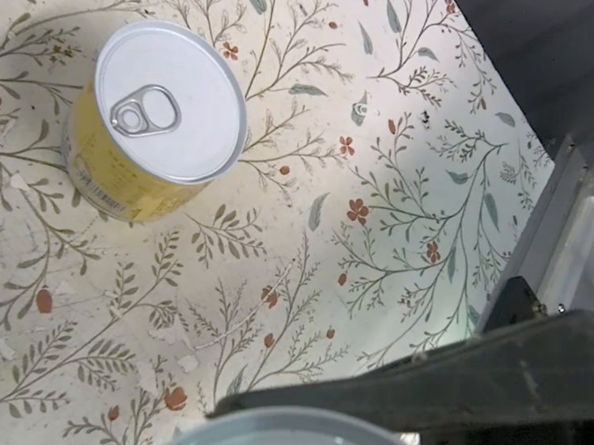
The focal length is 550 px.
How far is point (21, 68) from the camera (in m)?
0.28
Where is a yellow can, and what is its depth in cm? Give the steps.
Pixel: (156, 120)
Edge pixels: (112, 215), (203, 40)
Size in the image = sqrt((203 - 112)^2 + (215 - 40)^2) = 197 px
True size: about 9.2 cm
Distance = focal length * true size / size in the image = 550 * 9.2 / 197 = 25.7 cm
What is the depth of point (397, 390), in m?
0.11
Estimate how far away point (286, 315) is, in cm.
33.6
